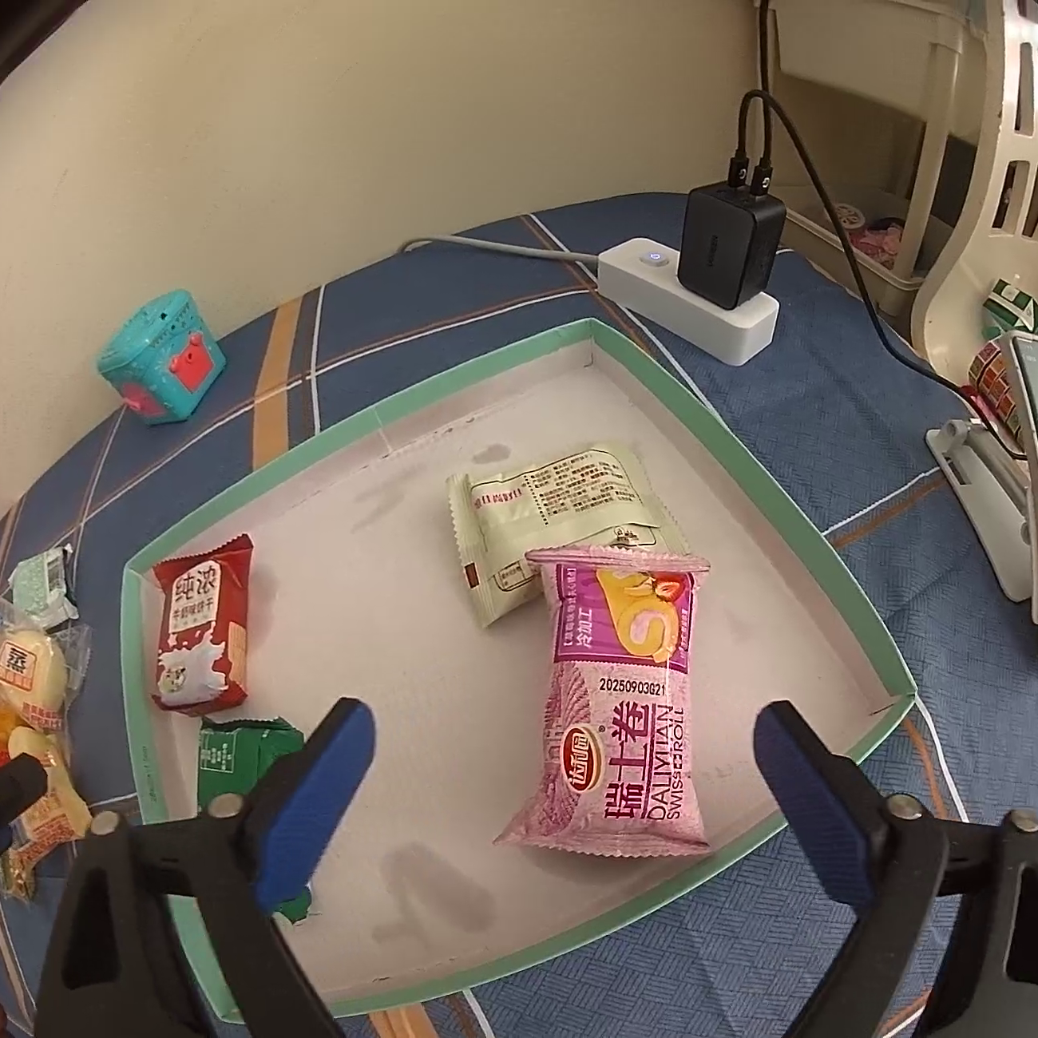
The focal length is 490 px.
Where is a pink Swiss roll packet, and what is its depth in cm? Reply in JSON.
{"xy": [623, 711], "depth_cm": 13.2}
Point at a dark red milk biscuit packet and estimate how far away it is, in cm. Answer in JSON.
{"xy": [200, 631], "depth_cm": 16.8}
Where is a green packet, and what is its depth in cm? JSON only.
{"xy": [240, 747], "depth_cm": 14.3}
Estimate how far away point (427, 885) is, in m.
0.142
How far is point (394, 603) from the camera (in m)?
0.195
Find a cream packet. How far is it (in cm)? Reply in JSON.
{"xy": [552, 520], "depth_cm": 18.4}
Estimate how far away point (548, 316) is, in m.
0.280
